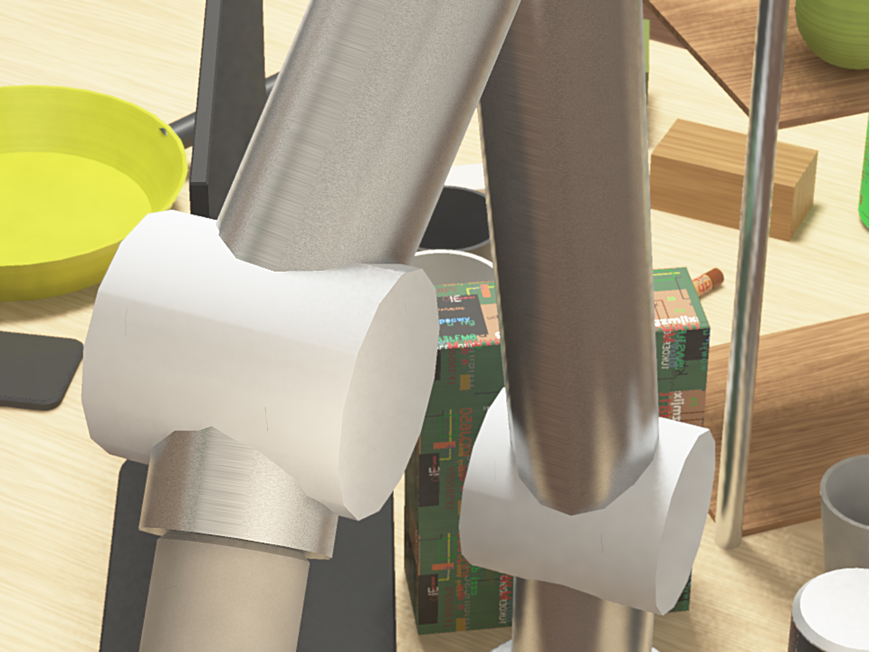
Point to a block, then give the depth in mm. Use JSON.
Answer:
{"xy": [714, 177], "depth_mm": 1982}

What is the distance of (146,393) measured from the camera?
105.1cm

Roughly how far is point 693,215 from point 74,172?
0.447 metres

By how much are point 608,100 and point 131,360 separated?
0.273m

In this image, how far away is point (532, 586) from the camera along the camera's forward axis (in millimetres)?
1466

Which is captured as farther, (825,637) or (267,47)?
(267,47)

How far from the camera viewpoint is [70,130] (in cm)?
206.5

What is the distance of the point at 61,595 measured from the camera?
5.461 ft

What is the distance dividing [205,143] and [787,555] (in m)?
0.629

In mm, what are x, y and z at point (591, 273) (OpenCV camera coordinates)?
(71, -24, 1286)

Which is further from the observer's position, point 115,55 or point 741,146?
point 115,55

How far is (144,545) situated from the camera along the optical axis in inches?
66.43

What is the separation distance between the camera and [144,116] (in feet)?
6.681

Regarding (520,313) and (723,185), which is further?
(723,185)

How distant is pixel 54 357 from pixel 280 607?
0.824 meters

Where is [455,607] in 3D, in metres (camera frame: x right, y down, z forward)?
(0.012, 0.162, 1.629)

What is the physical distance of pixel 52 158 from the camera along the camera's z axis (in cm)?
206.2

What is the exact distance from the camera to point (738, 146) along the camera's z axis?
2.002 metres
